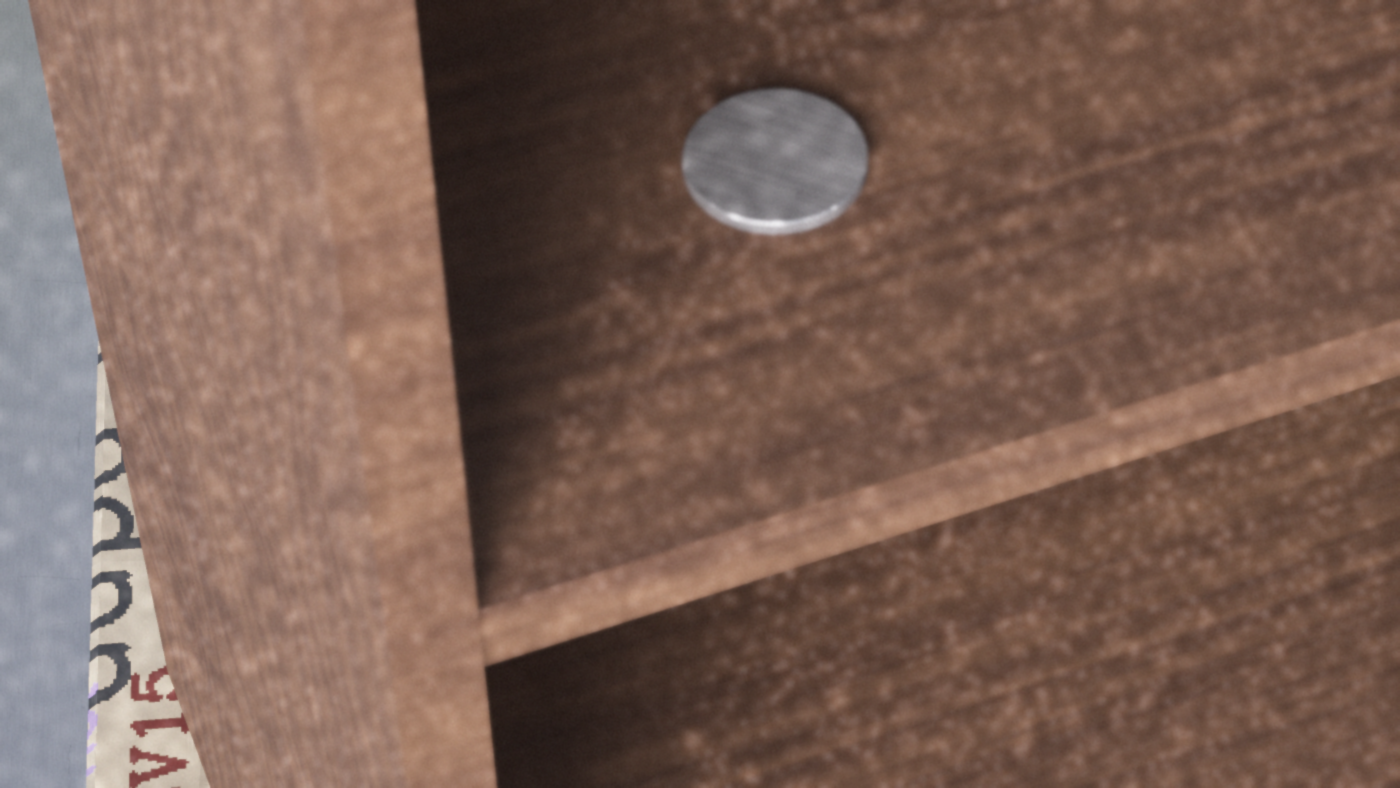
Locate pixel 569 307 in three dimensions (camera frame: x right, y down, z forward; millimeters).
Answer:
(-16, -10, 487)

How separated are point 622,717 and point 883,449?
0.150 m

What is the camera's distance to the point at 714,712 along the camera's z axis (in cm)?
61.2

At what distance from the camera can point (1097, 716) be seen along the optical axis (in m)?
0.610

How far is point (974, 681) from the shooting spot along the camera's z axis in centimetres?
61.5

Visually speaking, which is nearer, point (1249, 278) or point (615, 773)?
point (1249, 278)

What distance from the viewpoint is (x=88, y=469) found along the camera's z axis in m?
1.821

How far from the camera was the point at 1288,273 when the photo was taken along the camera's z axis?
1.600 ft

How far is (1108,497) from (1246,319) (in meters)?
0.156

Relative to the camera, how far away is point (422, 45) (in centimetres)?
51.6

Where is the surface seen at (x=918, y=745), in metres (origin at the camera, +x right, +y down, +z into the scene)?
(0.033, 0.053, 0.607)

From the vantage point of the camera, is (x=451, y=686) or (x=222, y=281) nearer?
(x=451, y=686)

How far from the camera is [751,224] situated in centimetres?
49.3

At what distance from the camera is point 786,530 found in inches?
18.43

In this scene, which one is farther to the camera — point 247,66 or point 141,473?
point 141,473

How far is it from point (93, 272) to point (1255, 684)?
0.213 meters

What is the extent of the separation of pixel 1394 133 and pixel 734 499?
10.0cm

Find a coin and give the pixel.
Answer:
(775, 161)
